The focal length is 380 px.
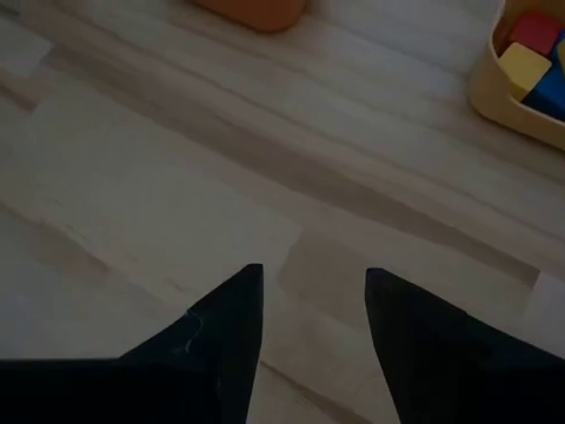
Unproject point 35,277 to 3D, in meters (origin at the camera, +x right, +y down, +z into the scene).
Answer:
(-0.176, 0.047, 0.272)

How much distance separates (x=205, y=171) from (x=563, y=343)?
0.865ft

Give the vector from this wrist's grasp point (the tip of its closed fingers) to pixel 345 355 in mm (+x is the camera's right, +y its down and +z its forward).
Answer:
(30, 72, 135)

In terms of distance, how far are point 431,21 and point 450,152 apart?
0.118 metres

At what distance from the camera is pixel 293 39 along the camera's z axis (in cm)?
31.8

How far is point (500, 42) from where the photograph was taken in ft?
0.904

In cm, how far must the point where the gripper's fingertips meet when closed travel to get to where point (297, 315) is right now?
15.2

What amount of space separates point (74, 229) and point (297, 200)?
165 millimetres

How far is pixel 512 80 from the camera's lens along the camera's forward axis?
0.239m

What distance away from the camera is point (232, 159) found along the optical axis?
0.949ft

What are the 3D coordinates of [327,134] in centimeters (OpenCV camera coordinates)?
(3.4, -5.8, 29.0)

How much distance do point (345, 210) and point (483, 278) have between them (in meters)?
0.101

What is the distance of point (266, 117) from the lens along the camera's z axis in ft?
0.978

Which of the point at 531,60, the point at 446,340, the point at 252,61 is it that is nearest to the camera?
the point at 446,340

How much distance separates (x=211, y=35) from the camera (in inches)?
12.77

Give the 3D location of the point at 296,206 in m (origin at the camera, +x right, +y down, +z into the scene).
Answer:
(0.010, -0.004, 0.275)

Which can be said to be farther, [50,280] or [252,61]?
[252,61]

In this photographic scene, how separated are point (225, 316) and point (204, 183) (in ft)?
0.727

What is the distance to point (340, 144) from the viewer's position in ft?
0.942

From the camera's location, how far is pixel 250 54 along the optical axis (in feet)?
1.037

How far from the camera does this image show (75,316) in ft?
0.861

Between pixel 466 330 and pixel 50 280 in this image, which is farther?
pixel 50 280

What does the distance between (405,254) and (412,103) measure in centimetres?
11.8

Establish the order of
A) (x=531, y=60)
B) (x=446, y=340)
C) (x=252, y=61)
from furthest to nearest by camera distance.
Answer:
(x=252, y=61) → (x=531, y=60) → (x=446, y=340)

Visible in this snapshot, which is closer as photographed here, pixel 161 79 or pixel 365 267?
pixel 365 267

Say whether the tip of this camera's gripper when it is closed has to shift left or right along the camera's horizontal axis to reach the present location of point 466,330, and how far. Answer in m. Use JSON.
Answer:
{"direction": "right", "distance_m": 0.022}

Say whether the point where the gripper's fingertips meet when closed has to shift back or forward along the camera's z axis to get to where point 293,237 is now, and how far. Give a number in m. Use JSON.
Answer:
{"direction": "forward", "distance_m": 0.160}
